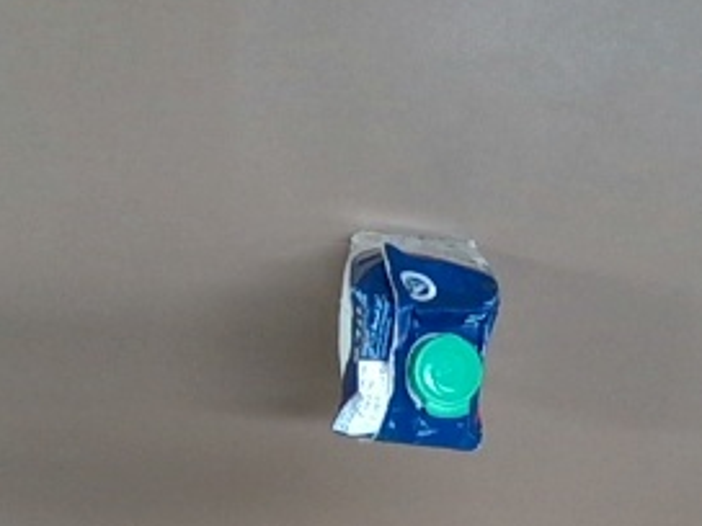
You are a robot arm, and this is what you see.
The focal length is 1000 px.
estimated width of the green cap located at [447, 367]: 0.031 m
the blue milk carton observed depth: 0.438 m
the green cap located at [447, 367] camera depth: 0.428 m
